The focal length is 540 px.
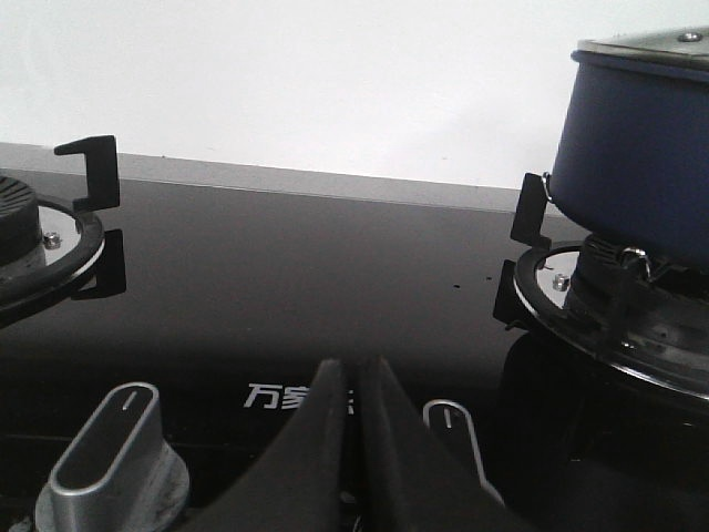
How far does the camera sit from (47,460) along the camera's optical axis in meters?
0.200

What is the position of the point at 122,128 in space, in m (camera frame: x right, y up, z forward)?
(-0.230, 0.115, 0.544)

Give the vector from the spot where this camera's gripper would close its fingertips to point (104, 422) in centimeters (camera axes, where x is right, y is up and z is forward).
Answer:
(-7.4, -2.0, 4.8)

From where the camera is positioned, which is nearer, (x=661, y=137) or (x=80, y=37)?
(x=661, y=137)

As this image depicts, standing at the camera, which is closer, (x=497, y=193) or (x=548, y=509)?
(x=548, y=509)

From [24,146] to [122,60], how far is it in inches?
5.39

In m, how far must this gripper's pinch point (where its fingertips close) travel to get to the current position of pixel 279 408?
0.127

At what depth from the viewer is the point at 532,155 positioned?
566 millimetres

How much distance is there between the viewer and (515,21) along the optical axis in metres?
0.513

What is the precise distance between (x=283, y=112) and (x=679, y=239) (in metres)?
0.387

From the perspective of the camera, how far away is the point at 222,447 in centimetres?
21.2

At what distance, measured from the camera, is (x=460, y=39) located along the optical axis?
1.697 ft

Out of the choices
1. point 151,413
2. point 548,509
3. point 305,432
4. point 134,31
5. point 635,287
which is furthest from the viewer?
point 134,31

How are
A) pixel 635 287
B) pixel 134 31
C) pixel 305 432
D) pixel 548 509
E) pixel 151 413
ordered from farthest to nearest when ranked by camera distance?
pixel 134 31, pixel 635 287, pixel 548 509, pixel 151 413, pixel 305 432

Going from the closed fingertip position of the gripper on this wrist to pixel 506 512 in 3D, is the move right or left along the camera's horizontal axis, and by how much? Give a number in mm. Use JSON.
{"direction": "right", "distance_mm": 18}

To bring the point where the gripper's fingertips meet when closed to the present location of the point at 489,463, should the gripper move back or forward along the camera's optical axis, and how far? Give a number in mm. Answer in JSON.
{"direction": "forward", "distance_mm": 100}

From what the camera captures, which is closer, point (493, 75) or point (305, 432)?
point (305, 432)

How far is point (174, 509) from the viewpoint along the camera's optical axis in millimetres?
173

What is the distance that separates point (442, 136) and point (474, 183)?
6.2 cm

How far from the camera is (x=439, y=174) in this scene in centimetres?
57.1

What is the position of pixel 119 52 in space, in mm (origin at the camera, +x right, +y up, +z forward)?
(-220, 178, 513)

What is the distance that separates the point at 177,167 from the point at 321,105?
0.501 ft

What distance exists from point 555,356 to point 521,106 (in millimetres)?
329

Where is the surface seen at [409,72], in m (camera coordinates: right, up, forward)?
(0.052, 0.165, 0.528)

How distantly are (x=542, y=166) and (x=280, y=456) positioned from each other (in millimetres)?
547

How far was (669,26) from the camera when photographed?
52.1 cm

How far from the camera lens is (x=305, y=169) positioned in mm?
565
